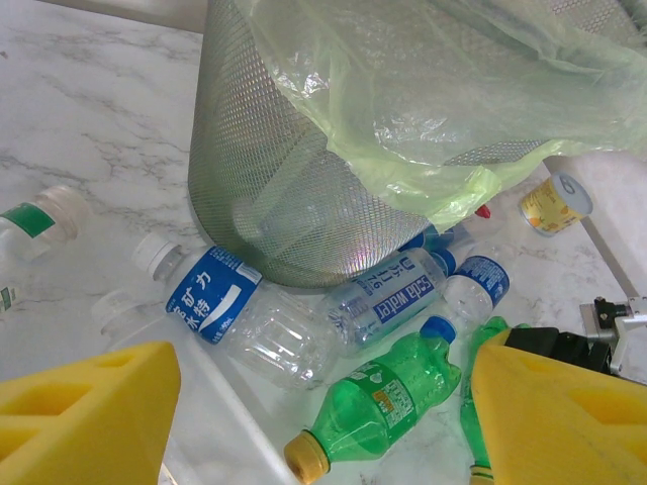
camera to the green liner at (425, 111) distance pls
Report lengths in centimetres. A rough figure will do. 14 centimetres
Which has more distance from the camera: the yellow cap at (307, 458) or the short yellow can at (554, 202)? The short yellow can
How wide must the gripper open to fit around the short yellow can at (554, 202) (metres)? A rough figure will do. 0.09 metres
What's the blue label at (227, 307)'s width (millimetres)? 45 millimetres
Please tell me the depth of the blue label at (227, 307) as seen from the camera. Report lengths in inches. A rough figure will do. 11 inches
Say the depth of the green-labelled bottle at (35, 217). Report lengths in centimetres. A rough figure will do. 27 centimetres
